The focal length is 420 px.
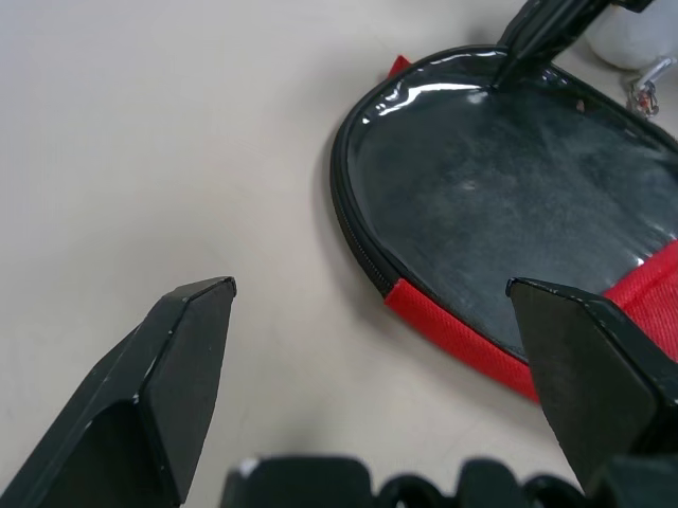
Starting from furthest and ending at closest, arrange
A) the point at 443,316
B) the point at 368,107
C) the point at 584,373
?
the point at 368,107 → the point at 443,316 → the point at 584,373

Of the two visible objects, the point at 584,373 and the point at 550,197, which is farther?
the point at 550,197

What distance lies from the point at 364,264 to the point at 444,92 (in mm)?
132

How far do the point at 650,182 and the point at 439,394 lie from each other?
164 millimetres

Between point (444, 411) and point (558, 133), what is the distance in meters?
0.177

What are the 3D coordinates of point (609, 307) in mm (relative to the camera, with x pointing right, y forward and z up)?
(48, 74, -9)

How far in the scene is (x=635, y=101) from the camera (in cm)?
27.4

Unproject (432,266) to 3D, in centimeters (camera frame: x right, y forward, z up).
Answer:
(4.0, 18.0, -0.4)

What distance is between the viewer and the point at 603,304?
75 mm

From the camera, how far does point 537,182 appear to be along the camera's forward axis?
219 millimetres

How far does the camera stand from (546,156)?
23.0 centimetres

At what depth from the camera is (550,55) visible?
9.37 inches

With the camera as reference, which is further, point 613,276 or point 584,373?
point 613,276

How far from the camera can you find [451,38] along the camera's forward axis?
0.273 m

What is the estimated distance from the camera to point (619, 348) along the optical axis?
0.065 m

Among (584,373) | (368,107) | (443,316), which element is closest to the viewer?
(584,373)

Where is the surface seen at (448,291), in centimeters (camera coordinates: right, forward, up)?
(4.6, 17.5, -1.5)

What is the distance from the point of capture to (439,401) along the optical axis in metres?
0.162

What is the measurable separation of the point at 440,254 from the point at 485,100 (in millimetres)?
115

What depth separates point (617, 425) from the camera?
6.4 cm

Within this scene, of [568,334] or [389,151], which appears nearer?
[568,334]

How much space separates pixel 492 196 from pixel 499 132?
47 millimetres
